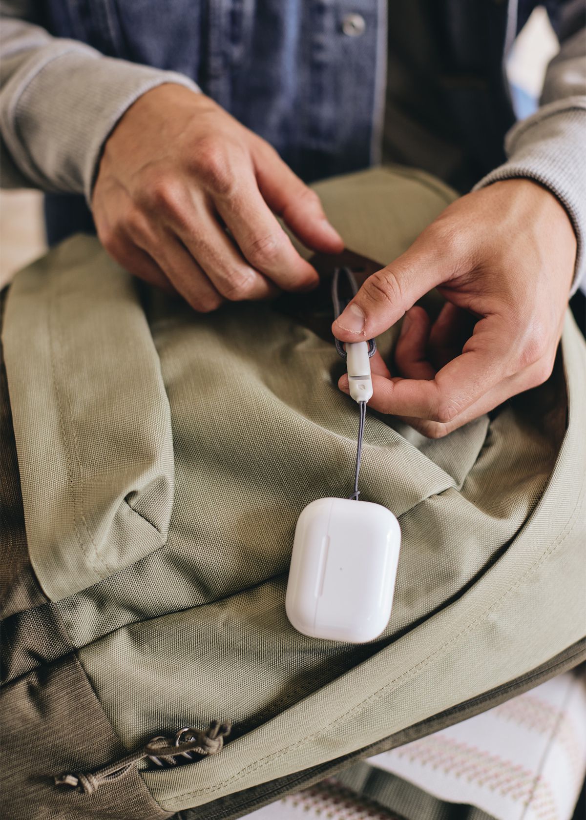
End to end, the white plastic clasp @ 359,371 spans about 2.6 cm.
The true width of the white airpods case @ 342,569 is 5.7 cm.
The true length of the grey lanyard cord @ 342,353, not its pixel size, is 11.4 cm.
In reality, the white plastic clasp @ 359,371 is 0.9 cm wide.
